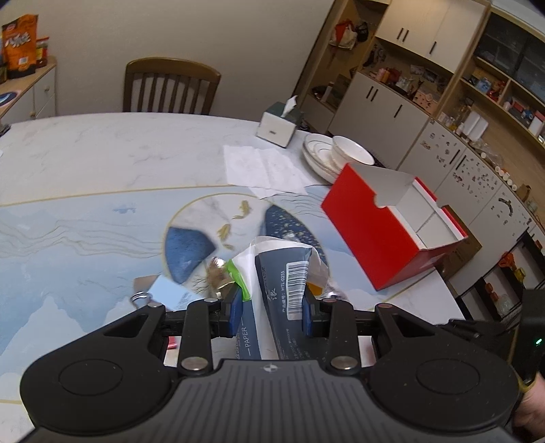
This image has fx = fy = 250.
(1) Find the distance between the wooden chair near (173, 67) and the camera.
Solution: About 930 mm
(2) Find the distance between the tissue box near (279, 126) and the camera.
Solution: About 596 mm
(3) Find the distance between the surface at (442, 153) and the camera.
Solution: About 1639 mm
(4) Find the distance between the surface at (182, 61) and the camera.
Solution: About 923 mm
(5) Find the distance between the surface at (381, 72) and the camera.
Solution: About 2064 mm
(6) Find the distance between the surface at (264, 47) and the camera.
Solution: About 1068 mm
